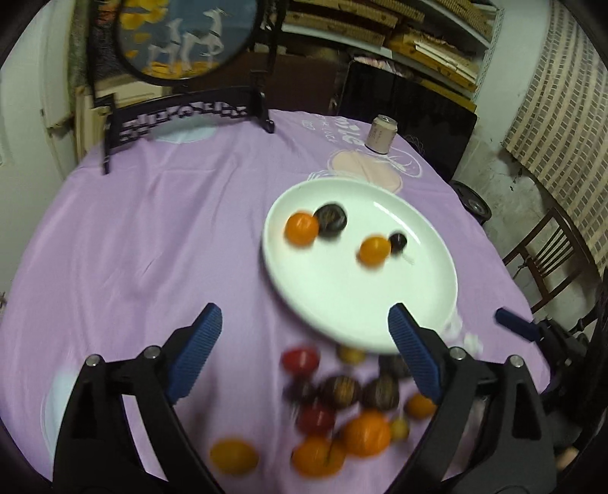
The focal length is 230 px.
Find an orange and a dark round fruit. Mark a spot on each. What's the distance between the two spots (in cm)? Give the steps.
Orange: at (366, 436), depth ≈ 12.9 cm
Dark round fruit: at (330, 217), depth ≈ 28.1 cm
Gap in the image plane ≈ 18.1 cm
Depth gap = 28.1 - 12.9 = 15.2 cm
Straight-line distance = √(gap in the image plane² + depth gap²) = √(18.1² + 15.2²) = 23.6 cm
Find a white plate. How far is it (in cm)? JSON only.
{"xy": [345, 299], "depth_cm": 24.2}
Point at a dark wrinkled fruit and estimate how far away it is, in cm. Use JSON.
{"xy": [380, 393], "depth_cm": 16.5}
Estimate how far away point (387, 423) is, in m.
0.144
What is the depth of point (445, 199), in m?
0.445
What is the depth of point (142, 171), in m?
0.314
